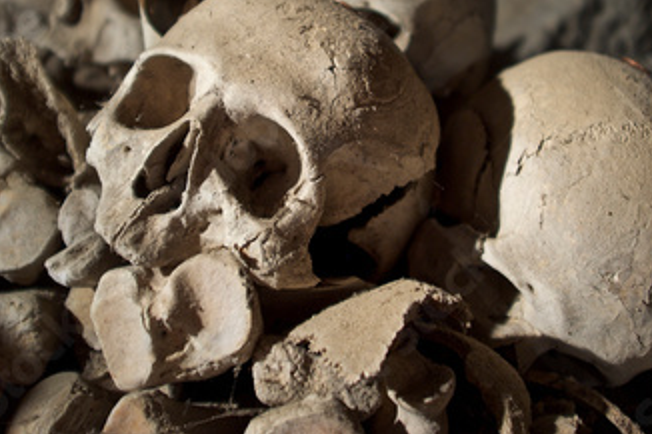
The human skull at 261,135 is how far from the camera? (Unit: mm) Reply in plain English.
454 millimeters from the camera.

